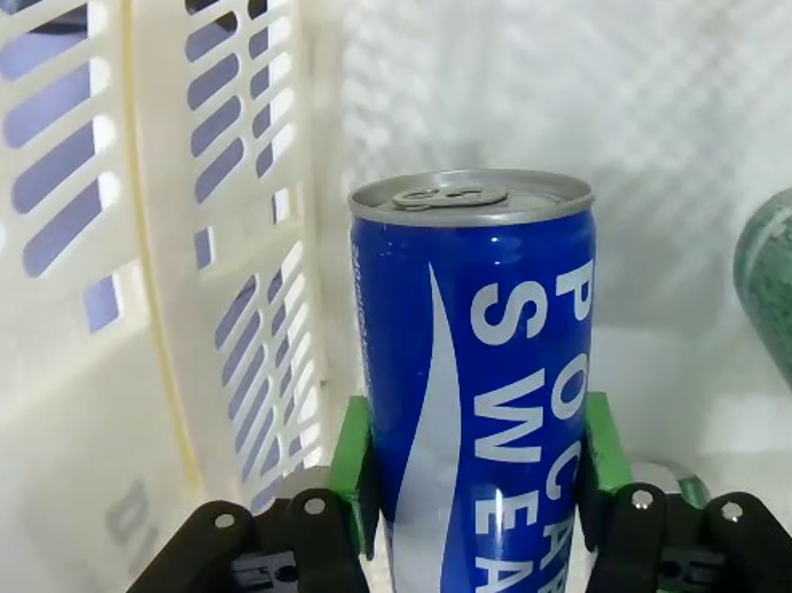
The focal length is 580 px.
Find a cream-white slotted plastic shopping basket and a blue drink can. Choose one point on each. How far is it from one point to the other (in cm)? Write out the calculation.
Cream-white slotted plastic shopping basket: pixel (156, 122), depth: about 11.2 cm
Blue drink can: pixel (474, 261), depth: about 9.9 cm
Difference across the image: about 7.2 cm
Depth difference = 11.2 - 9.9 = 1.3 cm
Total distance = sqrt(difference across the image^2 + depth difference^2) = sqrt(7.2^2 + 1.3^2) = 7.3 cm
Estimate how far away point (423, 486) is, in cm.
11.4
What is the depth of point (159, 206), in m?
0.116
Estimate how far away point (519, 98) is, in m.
0.175
